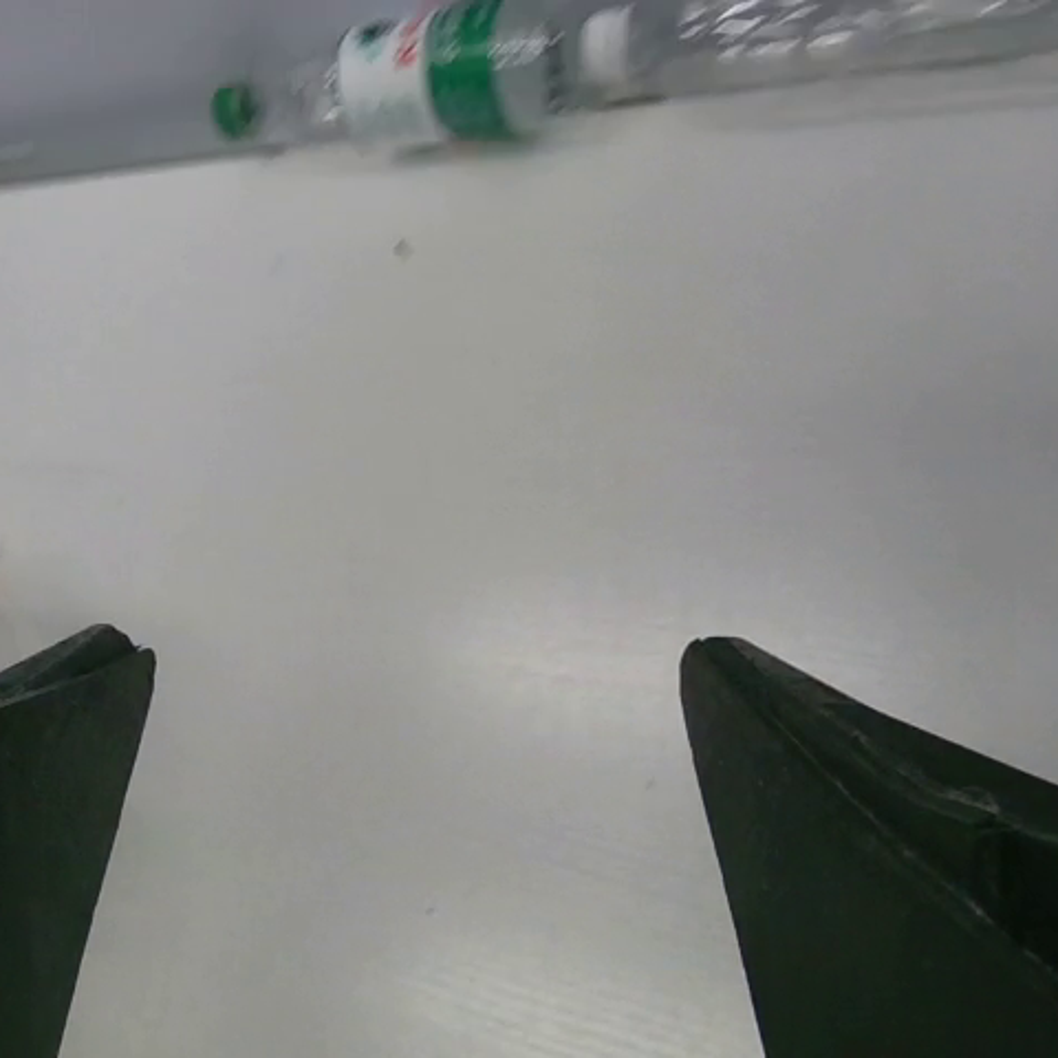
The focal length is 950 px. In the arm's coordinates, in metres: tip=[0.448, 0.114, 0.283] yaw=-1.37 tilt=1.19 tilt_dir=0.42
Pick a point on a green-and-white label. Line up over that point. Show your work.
Green-and-white label: pixel (417, 89)
Where the gripper would land: (734, 731)
Gap right in the image ≈ -0.117 m
Gap up in the image ≈ 0.308 m
Image right, in the arm's axes = (cos(yaw), sin(yaw)) = (cos(-1.37), sin(-1.37)) = (0.199, -0.980)
Image up, in the arm's axes = (-sin(yaw), cos(yaw)) = (0.980, 0.199)
Move = gap right × image right + gap up × image up = -0.117 × (0.199, -0.980) + 0.308 × (0.980, 0.199) = (0.279, 0.176) m
Target = tip + move = (0.448, 0.114) + (0.279, 0.176) = (0.727, 0.290) m
Distance to move = √(0.279² + 0.176²) = 0.330 m
Lined up already (within 0.02 m)? 0.330 ≥ 0.02, so no
